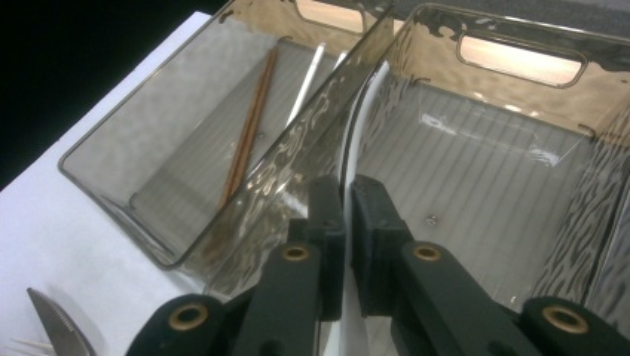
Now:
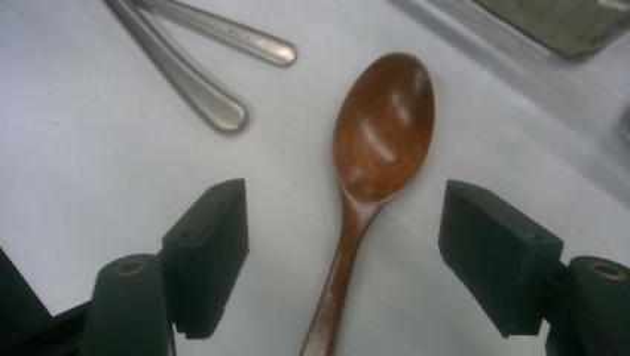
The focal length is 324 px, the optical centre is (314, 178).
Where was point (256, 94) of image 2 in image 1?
out of view
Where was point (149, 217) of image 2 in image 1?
out of view
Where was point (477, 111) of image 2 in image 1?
out of view
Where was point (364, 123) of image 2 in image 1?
out of view
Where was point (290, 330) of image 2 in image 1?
out of view
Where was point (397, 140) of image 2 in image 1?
out of view
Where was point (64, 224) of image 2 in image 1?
out of view
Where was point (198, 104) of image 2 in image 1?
out of view
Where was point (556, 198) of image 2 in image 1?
out of view
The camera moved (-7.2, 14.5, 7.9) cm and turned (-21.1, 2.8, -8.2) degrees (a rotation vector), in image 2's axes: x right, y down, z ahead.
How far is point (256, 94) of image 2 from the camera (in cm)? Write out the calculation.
In image 1: out of view, so can't triangulate
Depth ≈ 16.4 cm
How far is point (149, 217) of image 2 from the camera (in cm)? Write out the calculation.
In image 1: out of view, so can't triangulate
Depth ≈ 16.0 cm
